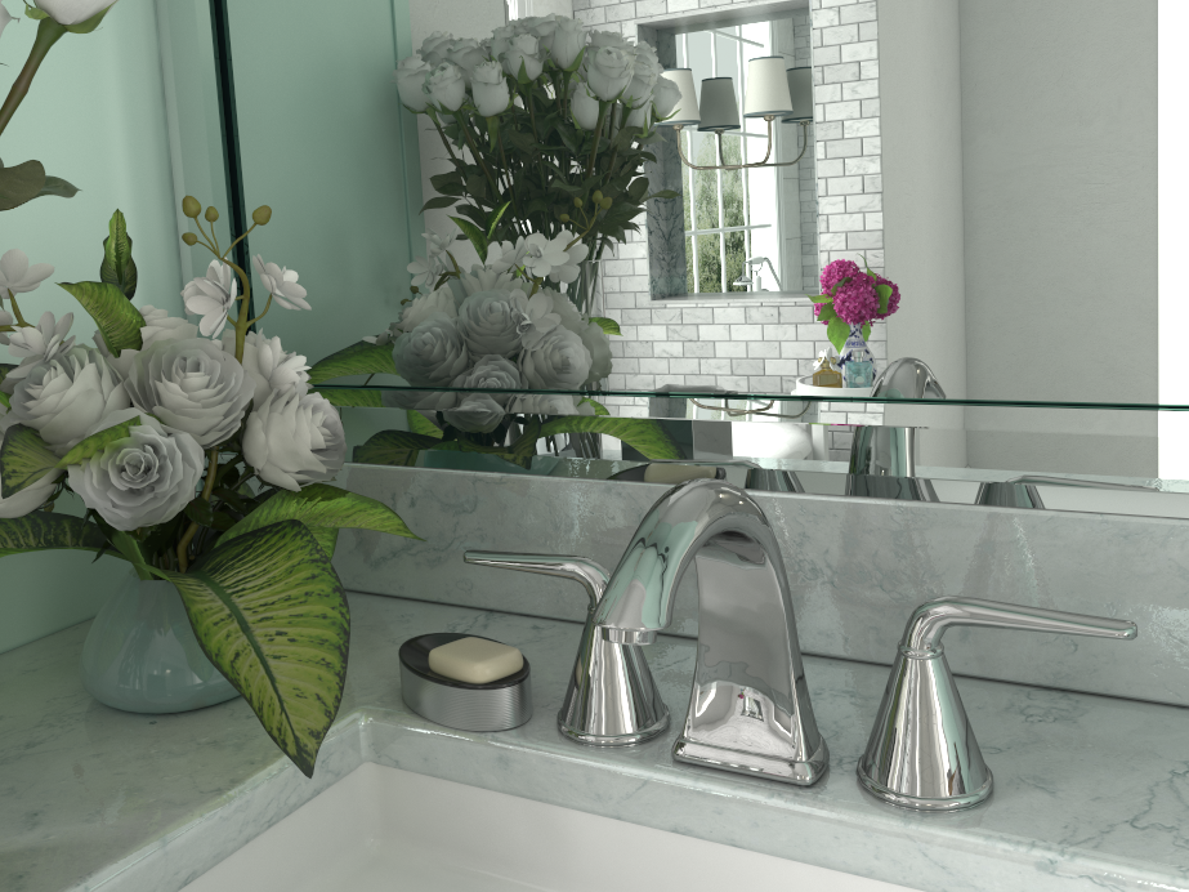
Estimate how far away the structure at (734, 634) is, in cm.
68.5
